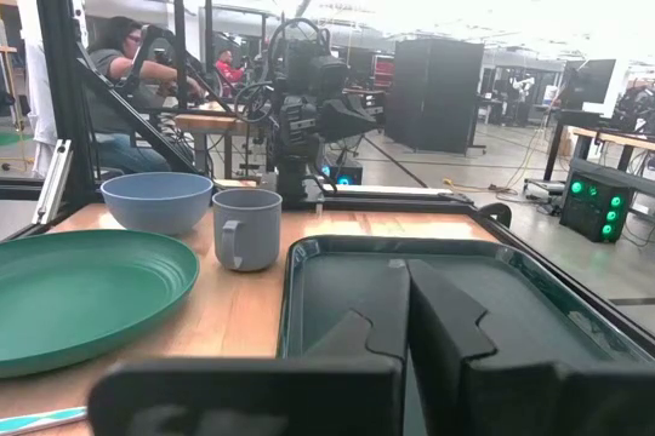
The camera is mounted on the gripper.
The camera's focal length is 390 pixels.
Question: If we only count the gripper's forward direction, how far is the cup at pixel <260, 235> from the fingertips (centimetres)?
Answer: 35.1

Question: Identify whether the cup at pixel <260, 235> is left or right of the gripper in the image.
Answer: left

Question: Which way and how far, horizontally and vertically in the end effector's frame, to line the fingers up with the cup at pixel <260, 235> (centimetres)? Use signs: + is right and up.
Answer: -14.3, -13.7

